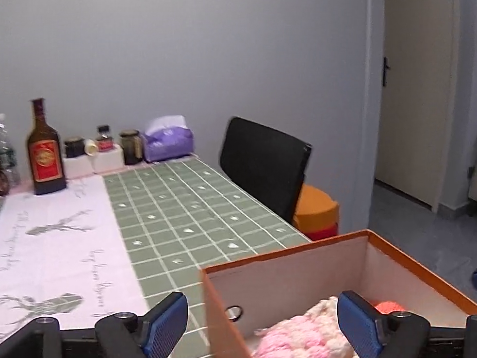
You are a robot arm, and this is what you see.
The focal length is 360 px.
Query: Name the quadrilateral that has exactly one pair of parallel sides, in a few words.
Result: A trapezoid (or trapezium)
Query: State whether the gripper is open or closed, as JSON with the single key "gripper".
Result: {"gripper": "open"}
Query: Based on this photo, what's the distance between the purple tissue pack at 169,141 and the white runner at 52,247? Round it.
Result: Looks like 55 centimeters.
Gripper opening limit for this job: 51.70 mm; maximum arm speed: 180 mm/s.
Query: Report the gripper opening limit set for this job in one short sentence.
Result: The gripper opening limit is 51.70 mm.
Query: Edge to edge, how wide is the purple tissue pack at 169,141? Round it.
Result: Somewhere near 16 centimeters.
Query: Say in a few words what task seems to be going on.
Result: Picking soft items from a box
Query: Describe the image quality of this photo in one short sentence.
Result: The photo is slightly soft and grainy, with fairly even indoor lighting.
